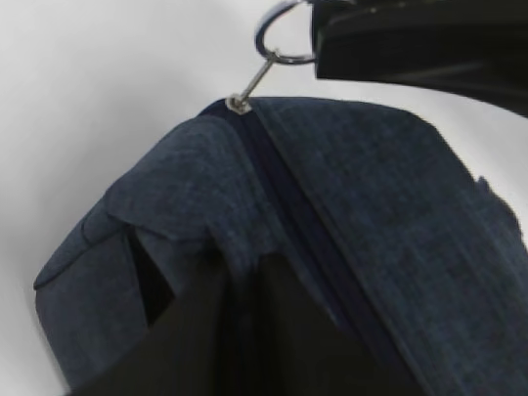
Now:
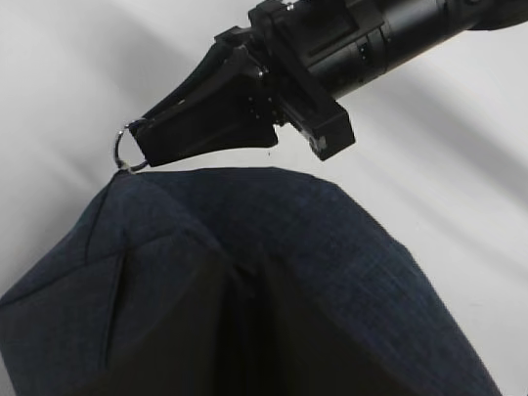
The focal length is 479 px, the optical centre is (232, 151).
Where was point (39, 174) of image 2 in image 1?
[127, 85]
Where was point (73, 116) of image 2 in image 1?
[173, 31]
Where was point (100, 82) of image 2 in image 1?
[206, 0]
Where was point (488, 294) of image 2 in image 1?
out of view
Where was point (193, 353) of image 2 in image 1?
on the gripper
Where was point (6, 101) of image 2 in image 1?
out of view
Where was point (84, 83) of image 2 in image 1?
out of view
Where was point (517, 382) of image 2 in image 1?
out of view
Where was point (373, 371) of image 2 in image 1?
on the gripper
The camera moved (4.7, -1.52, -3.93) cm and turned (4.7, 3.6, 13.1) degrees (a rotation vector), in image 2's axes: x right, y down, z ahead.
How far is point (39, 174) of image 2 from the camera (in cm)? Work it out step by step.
Match in image 1: (127, 85)
Lens distortion: small
Corrected for the turn = (127, 85) rotated by (-4.7, -3.6, -13.1) degrees = (88, 153)
Disparity in x = 88 - 39 = 49 px
Pixels from centre = 88 - 232 = -144 px
Depth = (focal length * move right - pixels from centre * move ahead) / disparity = (479 * 4.7 - (-144) * (-3.93)) / 49 = (2251.3 - 565.92) / 49 = 1685.38 / 49 = 34.4 cm
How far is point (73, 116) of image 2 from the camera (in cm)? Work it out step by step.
Match in image 1: (173, 31)
Lens distortion: small
Corrected for the turn = (173, 31) rotated by (-4.7, -3.6, -13.1) degrees = (122, 90)
Disparity in x = 122 - 73 = 49 px
Pixels from centre = 122 - 232 = -110 px
Depth = (focal length * move right - pixels from centre * move ahead) / disparity = (479 * 4.7 - (-110) * (-3.93)) / 49 = (2251.3 - 432.3) / 49 = 1819 / 49 = 37.1 cm
